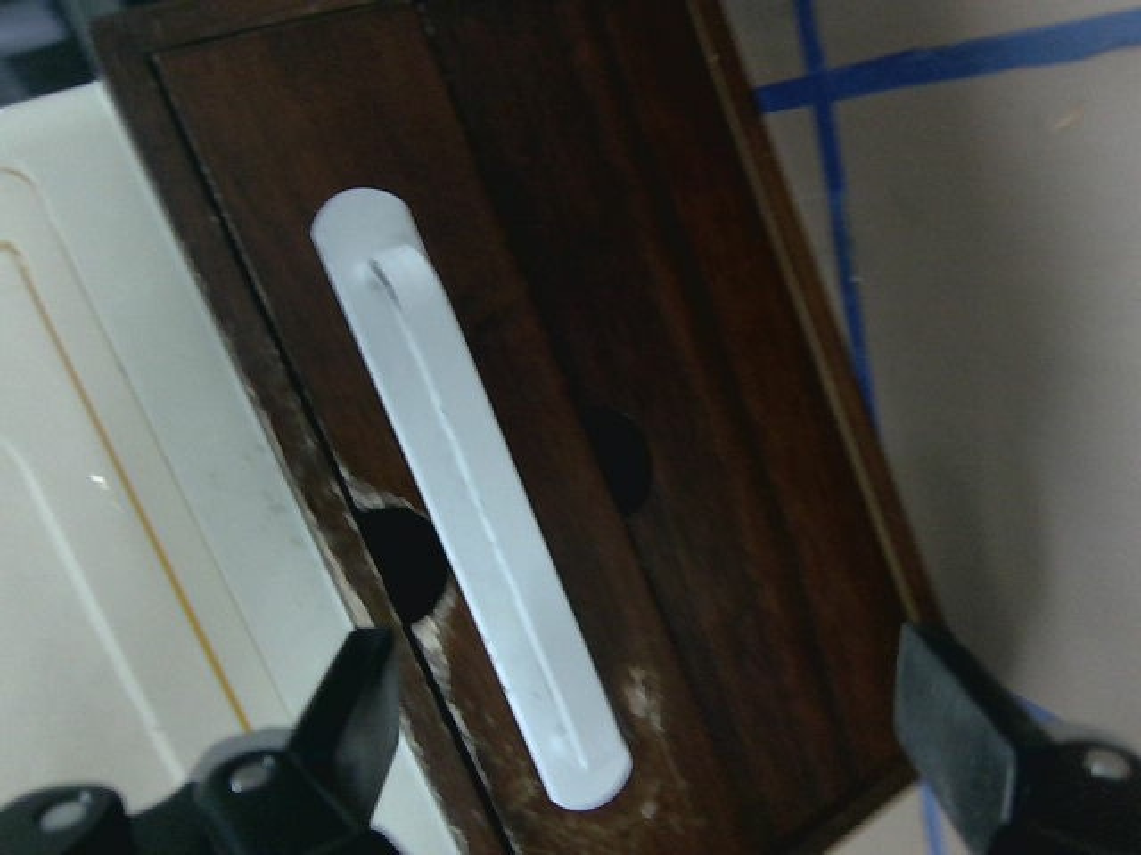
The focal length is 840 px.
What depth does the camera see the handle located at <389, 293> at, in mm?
That's 229 millimetres.
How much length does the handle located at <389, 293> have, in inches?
8.3 inches end to end.
